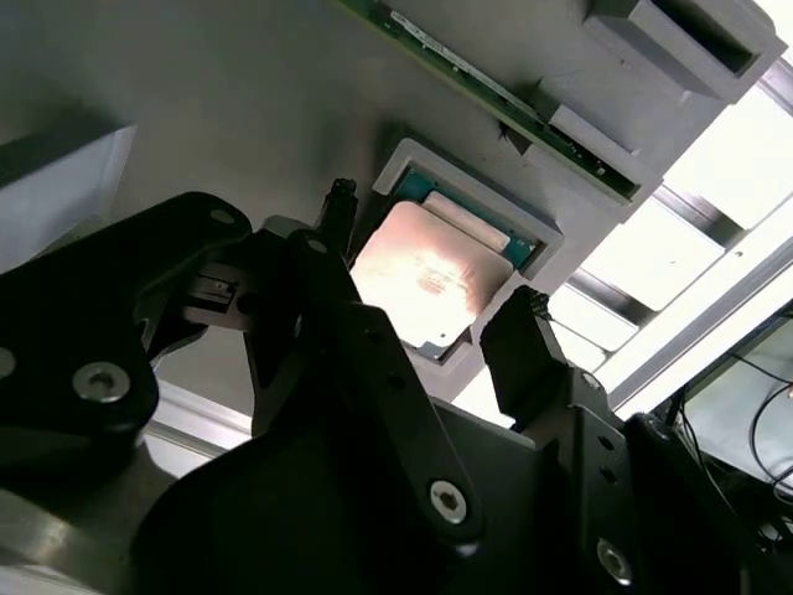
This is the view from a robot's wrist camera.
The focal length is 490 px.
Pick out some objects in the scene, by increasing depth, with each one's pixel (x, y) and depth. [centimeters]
1. green RAM stick: [423, 47]; 11.5 cm
2. gray square holder: [445, 378]; 19.1 cm

